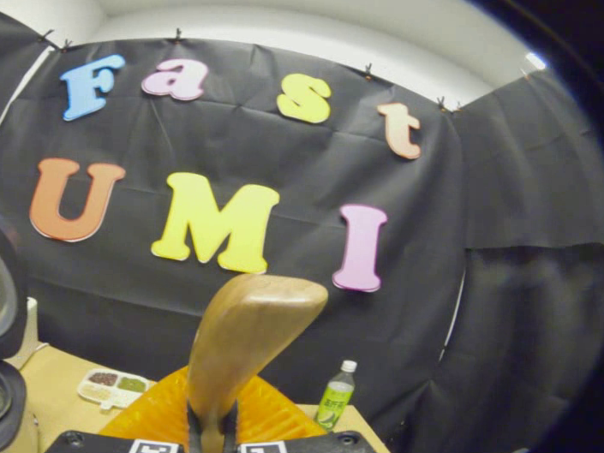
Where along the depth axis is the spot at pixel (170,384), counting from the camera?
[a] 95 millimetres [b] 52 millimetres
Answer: a
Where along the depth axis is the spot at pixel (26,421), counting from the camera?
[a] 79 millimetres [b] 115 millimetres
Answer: b
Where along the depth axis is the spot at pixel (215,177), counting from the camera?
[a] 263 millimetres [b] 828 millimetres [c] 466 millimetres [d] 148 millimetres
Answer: b
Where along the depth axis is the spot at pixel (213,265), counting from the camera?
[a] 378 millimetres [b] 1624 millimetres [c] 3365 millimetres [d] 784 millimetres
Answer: d
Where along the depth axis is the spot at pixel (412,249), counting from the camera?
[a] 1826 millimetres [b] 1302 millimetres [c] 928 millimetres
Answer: c
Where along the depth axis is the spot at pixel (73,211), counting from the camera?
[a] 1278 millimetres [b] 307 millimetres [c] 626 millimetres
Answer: c
